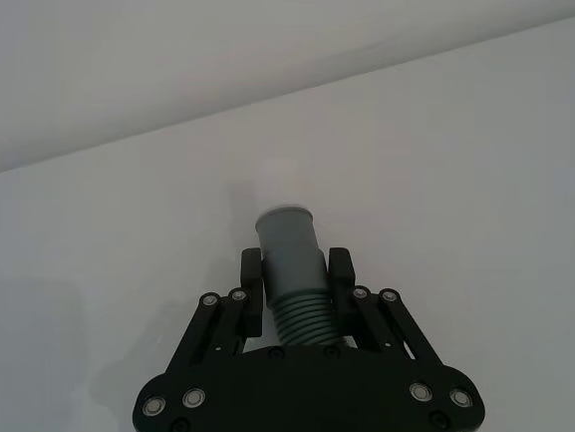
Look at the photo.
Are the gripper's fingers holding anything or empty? They are closed around an object.
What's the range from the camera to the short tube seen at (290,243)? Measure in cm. 16.6 centimetres
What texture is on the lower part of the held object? Ridged rings
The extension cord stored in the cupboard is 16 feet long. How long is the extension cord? The extension cord is 16 feet long.
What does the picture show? A black two-fingered gripper is holding a grey cylindrical object with a ribbed section against a plain pale background.
